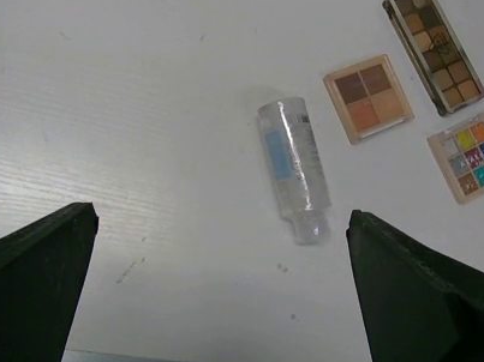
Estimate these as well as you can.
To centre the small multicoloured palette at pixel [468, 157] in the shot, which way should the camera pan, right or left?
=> Right.
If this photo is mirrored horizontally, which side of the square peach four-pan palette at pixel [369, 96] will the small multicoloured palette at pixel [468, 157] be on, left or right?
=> Left.
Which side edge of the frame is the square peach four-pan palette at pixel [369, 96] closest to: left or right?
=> Right.
